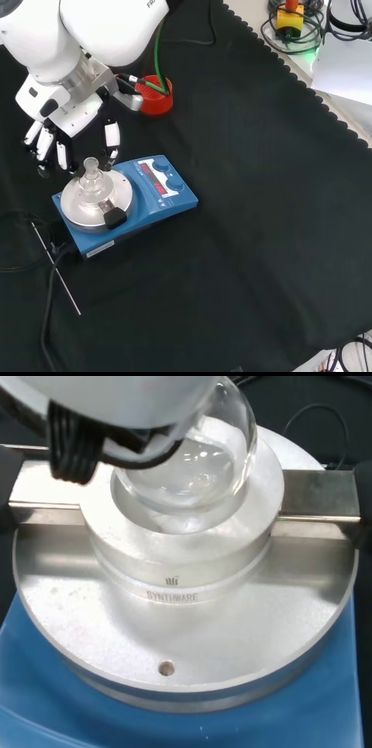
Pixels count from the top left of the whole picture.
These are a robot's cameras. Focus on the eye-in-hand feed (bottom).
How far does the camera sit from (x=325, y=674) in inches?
7.94

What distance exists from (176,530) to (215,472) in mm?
26

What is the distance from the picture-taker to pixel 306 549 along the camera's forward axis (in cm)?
19.3

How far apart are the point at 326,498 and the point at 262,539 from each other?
3.0 cm

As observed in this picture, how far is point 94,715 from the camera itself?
0.627ft

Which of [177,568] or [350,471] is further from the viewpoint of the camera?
[350,471]

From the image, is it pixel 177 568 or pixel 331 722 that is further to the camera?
pixel 331 722

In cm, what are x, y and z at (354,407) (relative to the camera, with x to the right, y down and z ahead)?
(13.3, -12.3, 38.5)

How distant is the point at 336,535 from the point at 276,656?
0.171 feet

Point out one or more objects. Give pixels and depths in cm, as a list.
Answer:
- bulb (187, 461): 15.8 cm

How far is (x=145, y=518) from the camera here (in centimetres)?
17.9

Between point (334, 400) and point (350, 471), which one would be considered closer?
point (350, 471)

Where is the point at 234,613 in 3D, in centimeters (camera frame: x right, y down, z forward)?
(1.8, 2.0, 18.0)

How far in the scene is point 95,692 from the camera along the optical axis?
0.20 m

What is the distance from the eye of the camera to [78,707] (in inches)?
7.59

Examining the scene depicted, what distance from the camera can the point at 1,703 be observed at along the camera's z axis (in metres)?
0.19

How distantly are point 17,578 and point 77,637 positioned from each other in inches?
1.50

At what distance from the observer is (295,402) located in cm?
38.9
